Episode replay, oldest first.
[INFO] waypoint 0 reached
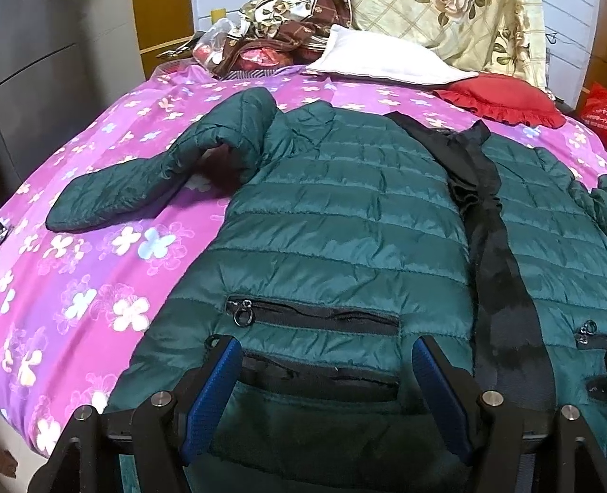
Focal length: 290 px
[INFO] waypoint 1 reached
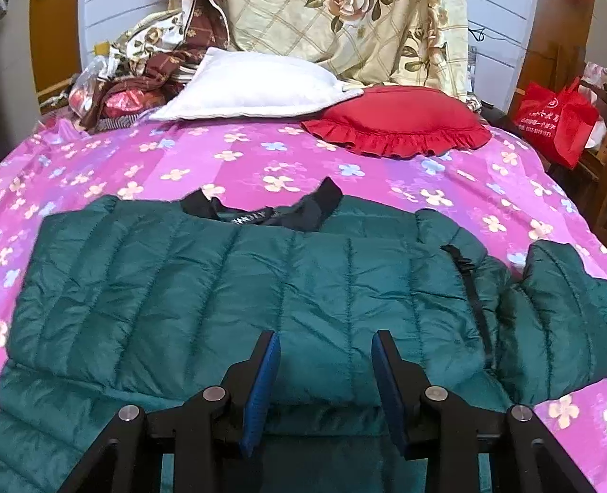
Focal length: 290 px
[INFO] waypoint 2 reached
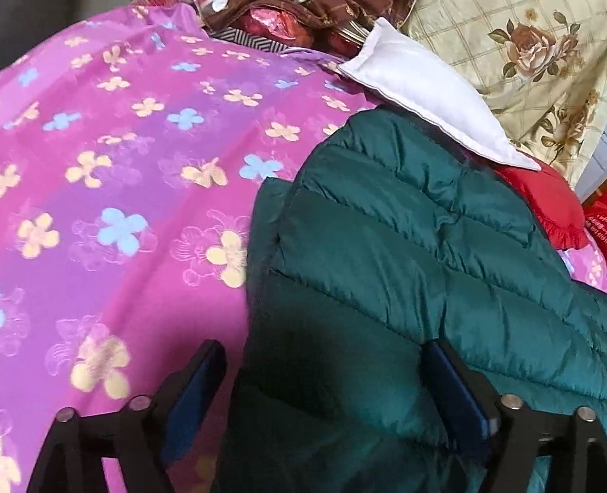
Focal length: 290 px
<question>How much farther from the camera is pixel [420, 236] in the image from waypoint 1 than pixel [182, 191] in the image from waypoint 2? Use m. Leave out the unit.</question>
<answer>0.059</answer>
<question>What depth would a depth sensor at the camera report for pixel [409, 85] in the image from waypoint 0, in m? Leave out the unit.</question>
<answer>0.639</answer>
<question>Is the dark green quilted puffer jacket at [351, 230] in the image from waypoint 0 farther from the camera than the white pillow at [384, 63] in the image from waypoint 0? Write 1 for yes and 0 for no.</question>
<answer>0</answer>
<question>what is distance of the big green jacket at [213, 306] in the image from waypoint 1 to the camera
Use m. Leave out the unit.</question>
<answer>0.183</answer>
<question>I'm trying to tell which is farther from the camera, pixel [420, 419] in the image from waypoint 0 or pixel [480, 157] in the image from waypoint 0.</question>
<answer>pixel [480, 157] in the image from waypoint 0</answer>
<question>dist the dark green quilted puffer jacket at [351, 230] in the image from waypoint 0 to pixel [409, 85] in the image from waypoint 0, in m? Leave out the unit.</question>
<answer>0.624</answer>
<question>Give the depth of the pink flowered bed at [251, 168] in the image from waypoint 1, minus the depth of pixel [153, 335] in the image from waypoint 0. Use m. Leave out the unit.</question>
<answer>0.248</answer>
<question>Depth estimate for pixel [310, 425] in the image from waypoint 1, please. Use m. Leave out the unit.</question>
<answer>0.152</answer>
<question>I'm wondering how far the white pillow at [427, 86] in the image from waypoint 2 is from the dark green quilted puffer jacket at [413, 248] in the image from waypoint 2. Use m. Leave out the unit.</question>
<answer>0.474</answer>
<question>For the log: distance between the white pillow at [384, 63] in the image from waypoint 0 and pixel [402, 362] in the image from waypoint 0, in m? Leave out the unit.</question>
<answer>0.729</answer>
